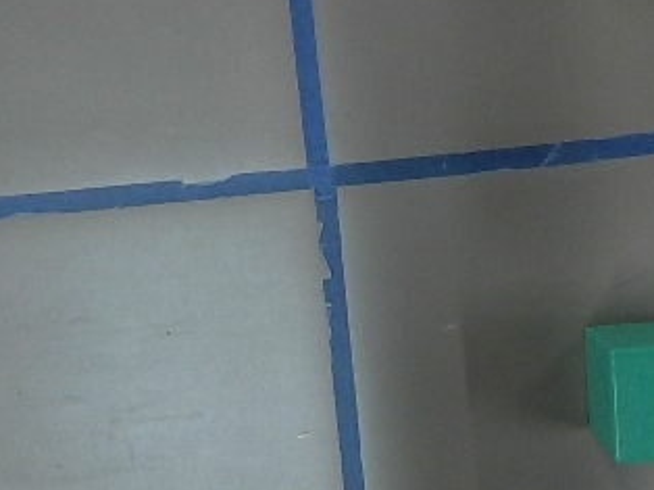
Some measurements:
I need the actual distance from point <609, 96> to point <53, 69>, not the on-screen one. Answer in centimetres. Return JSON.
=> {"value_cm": 24.7}
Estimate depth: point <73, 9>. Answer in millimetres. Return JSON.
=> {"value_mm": 432}
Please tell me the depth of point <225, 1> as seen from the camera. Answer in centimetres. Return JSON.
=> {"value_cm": 42.9}
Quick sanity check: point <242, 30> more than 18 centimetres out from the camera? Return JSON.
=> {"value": true}
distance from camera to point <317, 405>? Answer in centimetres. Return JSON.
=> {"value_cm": 44.8}
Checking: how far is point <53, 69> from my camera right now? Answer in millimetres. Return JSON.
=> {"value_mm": 435}
